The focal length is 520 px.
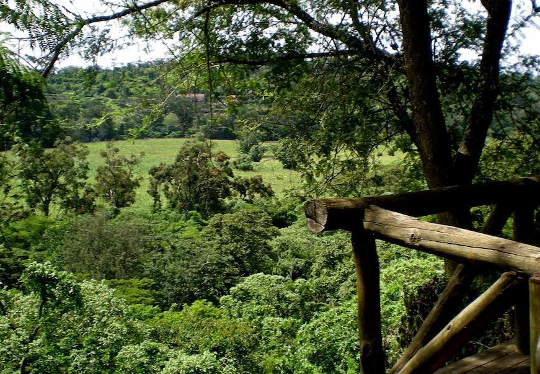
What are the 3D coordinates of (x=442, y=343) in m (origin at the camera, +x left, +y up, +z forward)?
(-0.74, -0.67, 2.19)

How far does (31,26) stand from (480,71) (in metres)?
4.18

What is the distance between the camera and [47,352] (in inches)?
368

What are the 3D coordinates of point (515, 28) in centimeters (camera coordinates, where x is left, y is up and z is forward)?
(-277, 179, 576)

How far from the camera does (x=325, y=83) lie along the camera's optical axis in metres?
6.11

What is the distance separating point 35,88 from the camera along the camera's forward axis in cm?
274

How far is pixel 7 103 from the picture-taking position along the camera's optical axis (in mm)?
2682

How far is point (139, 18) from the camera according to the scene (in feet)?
18.2

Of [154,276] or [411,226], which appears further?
[154,276]

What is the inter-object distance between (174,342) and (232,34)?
7094mm

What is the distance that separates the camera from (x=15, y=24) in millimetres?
2535

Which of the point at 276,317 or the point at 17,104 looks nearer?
the point at 17,104

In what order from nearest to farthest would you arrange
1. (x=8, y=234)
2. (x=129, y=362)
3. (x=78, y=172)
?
(x=129, y=362) < (x=8, y=234) < (x=78, y=172)

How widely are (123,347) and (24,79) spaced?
815 cm

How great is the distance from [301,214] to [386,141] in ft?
49.8

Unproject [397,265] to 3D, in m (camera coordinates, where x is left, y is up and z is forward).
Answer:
(-2.41, -1.49, 9.74)

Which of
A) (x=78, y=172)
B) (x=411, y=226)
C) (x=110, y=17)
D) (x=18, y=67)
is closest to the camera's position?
(x=411, y=226)

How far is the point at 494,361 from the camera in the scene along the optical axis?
3.03 meters

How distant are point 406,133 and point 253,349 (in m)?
5.72

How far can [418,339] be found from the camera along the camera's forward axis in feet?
8.15

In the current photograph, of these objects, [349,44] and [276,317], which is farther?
[276,317]

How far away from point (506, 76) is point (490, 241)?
471 cm

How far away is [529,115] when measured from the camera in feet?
18.8
